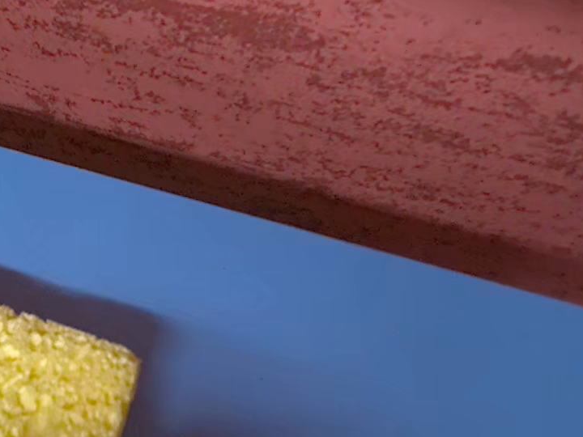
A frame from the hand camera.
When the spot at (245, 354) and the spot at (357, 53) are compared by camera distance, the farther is the spot at (357, 53).
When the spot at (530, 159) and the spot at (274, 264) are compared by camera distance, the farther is the spot at (530, 159).
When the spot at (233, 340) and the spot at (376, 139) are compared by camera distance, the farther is the spot at (376, 139).
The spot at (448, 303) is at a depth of eighteen centimetres.
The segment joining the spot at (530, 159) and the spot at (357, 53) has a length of ten centimetres.
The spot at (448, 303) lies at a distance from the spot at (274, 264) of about five centimetres.
